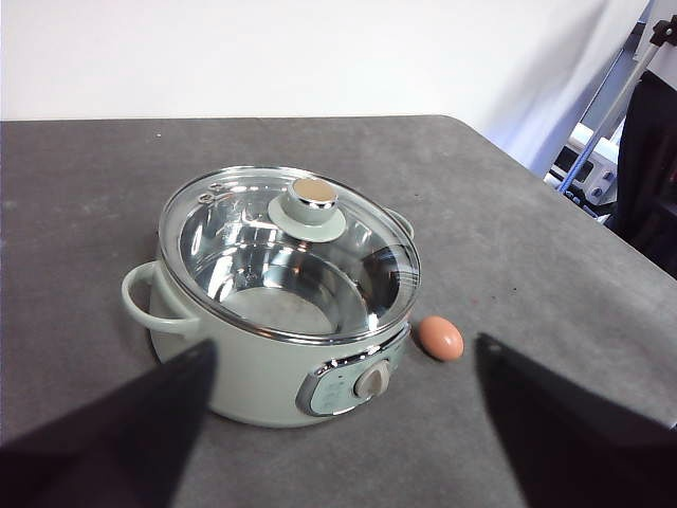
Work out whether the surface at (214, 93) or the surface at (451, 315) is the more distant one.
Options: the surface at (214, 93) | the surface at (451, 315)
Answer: the surface at (214, 93)
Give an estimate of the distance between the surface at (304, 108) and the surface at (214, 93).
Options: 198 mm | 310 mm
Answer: 198 mm
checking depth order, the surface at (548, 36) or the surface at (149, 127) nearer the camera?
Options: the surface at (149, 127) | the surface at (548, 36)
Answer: the surface at (149, 127)
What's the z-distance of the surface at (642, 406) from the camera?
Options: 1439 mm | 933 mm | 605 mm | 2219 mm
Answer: 605 mm
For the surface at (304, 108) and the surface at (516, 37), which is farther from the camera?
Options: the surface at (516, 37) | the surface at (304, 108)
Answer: the surface at (516, 37)
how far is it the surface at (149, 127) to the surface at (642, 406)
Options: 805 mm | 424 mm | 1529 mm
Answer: 805 mm
